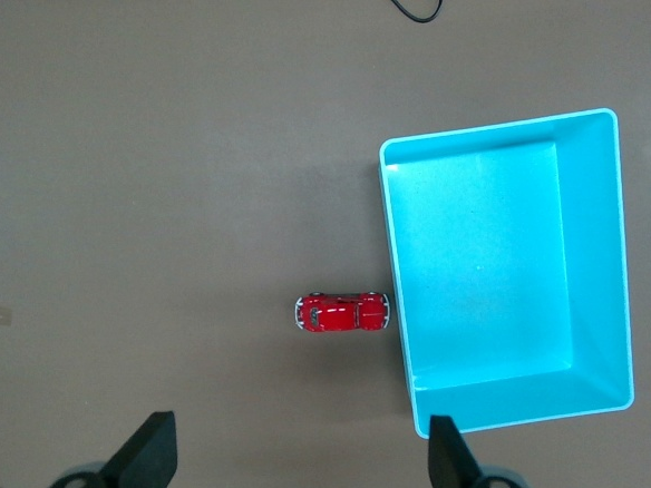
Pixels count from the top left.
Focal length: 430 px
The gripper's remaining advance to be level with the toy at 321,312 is 0.347m.
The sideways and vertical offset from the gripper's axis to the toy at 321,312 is 0.002m left and 0.032m down.
